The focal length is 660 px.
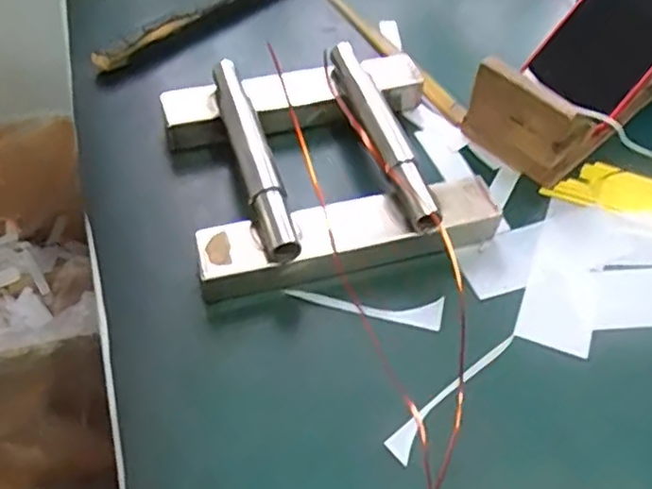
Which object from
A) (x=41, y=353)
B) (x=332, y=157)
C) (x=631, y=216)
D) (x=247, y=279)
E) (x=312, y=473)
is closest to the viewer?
(x=312, y=473)

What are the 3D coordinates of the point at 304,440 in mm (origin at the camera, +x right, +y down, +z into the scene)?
(-12, 107, 359)

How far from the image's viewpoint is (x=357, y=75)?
1.547ft

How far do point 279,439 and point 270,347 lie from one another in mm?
58

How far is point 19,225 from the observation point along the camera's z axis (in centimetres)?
106.8

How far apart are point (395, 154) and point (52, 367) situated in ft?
1.579

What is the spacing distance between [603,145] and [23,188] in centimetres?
84.2

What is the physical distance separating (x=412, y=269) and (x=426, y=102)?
0.514 feet

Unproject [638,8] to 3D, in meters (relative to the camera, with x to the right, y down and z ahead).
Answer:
(0.241, -0.182, 0.506)

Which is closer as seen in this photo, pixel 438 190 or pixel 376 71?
pixel 438 190

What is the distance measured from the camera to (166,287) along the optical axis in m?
0.415

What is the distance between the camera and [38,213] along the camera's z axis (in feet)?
3.477

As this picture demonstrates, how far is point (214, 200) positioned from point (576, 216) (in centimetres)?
25.3

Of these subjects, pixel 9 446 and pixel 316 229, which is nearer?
pixel 316 229

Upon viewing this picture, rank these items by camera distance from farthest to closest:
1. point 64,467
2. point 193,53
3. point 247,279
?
point 64,467 → point 193,53 → point 247,279

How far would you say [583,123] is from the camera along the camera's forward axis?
44.4 cm

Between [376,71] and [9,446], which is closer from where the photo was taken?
[376,71]

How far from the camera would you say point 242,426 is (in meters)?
0.368

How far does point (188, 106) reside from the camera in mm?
475

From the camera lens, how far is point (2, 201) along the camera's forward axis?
1.017m

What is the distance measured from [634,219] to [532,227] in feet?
0.242

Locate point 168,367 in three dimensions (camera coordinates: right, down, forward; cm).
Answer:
(-9.3, 7.3, 38.7)

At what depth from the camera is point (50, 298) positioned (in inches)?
38.30
